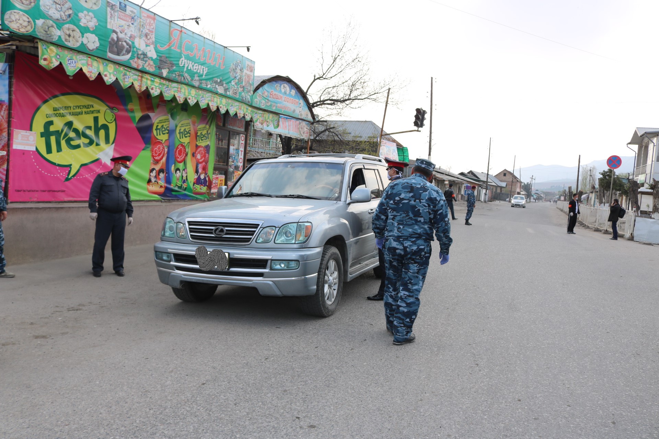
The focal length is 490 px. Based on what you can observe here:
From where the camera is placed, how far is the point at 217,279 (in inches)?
198

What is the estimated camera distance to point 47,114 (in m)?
8.19

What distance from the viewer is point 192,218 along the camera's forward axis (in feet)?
17.4

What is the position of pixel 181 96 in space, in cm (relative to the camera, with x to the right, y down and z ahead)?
(-298, -247, 988)

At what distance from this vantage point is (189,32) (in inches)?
427

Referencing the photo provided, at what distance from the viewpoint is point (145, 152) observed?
10.6 metres

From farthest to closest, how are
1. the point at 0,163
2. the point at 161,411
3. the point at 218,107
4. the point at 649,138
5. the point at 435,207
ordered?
1. the point at 649,138
2. the point at 218,107
3. the point at 0,163
4. the point at 435,207
5. the point at 161,411

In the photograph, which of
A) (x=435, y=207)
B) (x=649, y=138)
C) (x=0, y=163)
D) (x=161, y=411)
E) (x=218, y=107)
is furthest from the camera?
(x=649, y=138)

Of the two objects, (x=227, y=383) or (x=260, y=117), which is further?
(x=260, y=117)

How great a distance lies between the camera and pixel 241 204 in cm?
571

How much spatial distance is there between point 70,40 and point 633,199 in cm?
2611

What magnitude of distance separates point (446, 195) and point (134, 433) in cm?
2144

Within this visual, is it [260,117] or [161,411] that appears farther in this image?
[260,117]

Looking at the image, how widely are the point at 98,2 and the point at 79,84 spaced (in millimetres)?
1453

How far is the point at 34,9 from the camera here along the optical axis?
7.02 meters

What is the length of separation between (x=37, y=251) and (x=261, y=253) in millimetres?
5170

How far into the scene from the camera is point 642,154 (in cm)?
4412

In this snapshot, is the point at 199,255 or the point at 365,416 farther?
the point at 199,255

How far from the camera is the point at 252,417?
10.2 feet

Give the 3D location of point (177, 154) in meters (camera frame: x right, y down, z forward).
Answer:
(-3.57, -1.52, 11.57)

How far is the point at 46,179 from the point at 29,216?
75cm

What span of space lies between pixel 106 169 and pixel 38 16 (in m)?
3.11

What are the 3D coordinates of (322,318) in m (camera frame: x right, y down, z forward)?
(-0.08, 1.10, 5.48)
